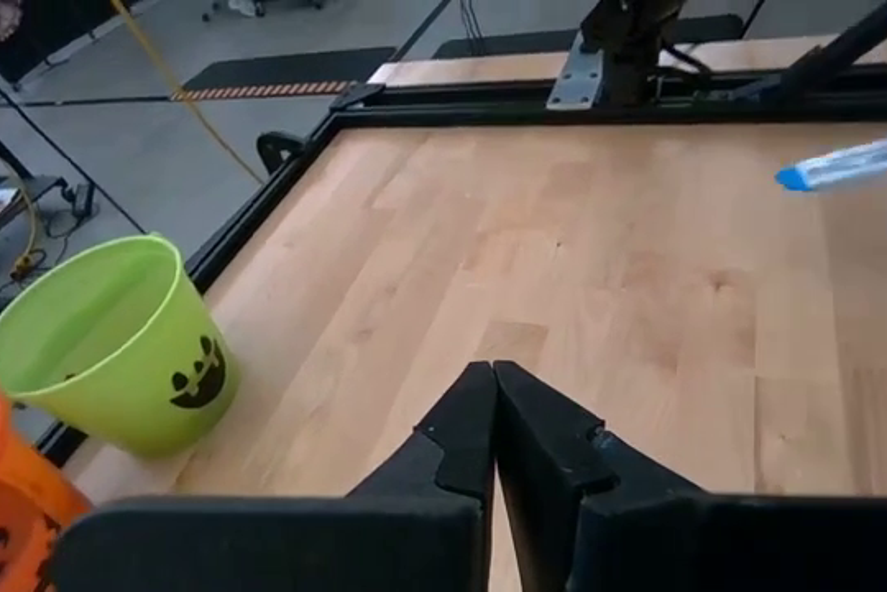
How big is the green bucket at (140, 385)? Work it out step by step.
Real span ~ 16.2 cm
Opposite edges: (55, 268), (152, 455)
Span in pixels = sqrt((152 - 55)**2 + (455 - 268)**2) = 211 px
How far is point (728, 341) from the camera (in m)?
0.365
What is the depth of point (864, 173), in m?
0.321
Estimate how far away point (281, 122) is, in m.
2.844
